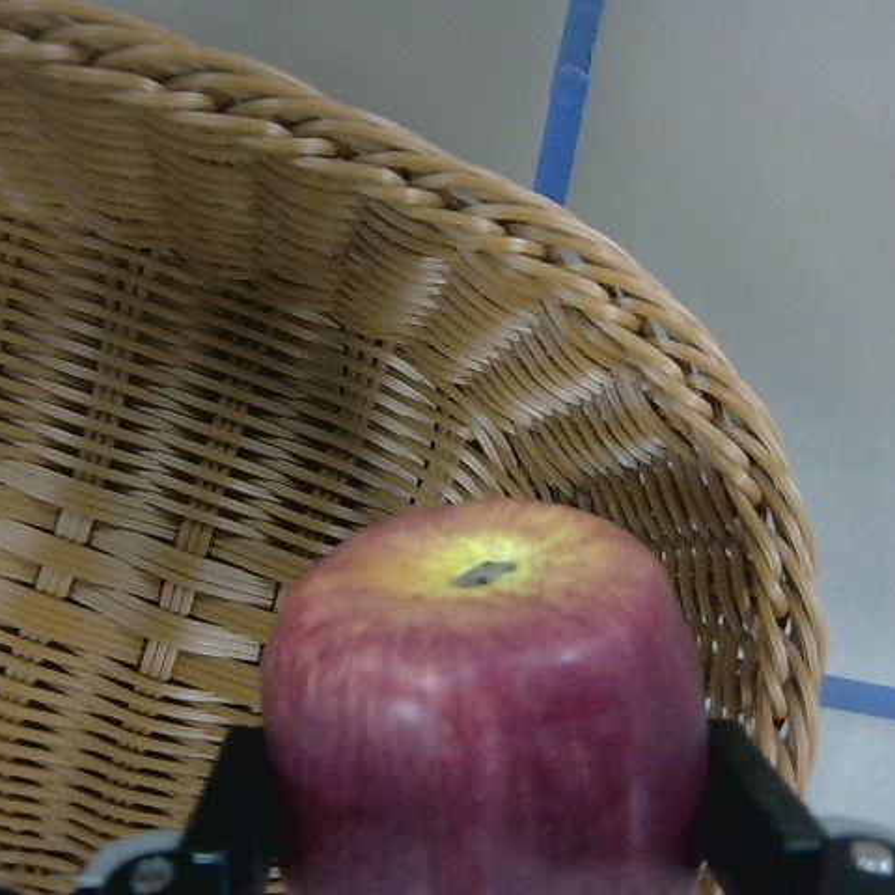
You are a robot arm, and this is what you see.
Query: in gripper frame, up/down to the streaky red apple? Roughly is fine. Don't use digits.
Result: up: two centimetres
